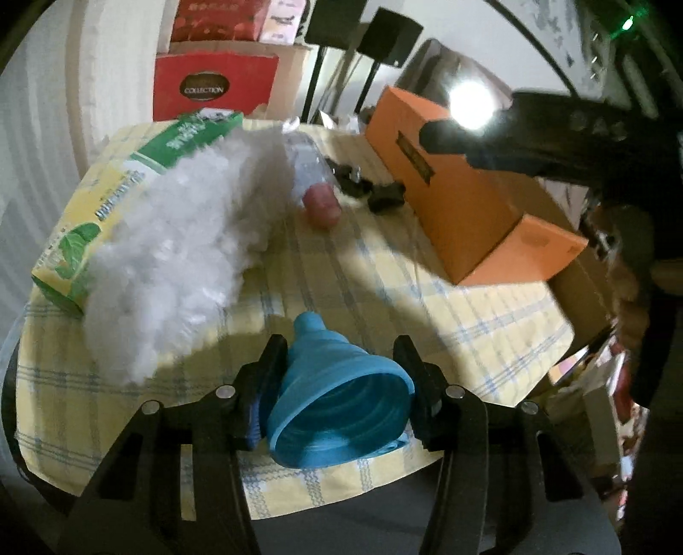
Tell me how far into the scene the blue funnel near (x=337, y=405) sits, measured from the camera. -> roughly 0.105m
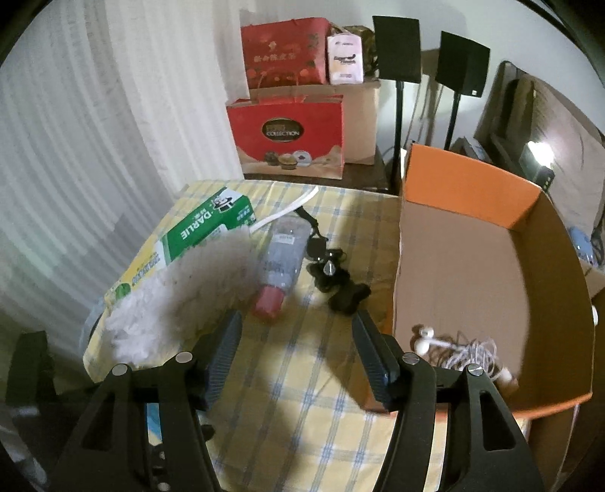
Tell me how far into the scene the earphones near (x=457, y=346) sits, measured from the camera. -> roughly 0.177m
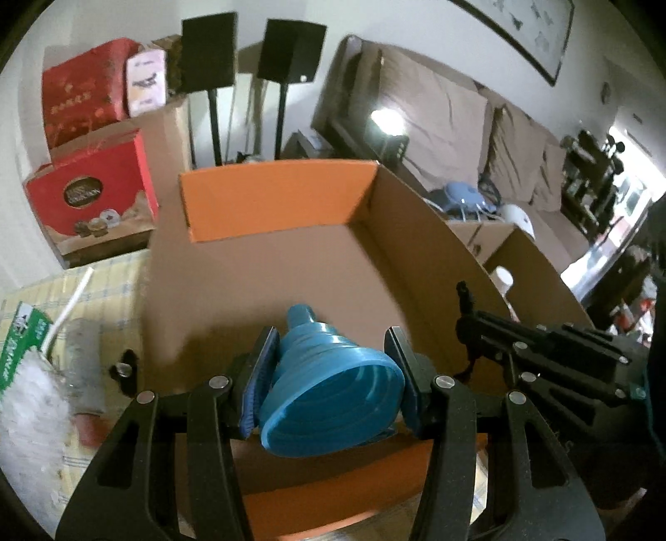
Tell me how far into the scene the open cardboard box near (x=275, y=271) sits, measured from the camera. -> roughly 0.272m
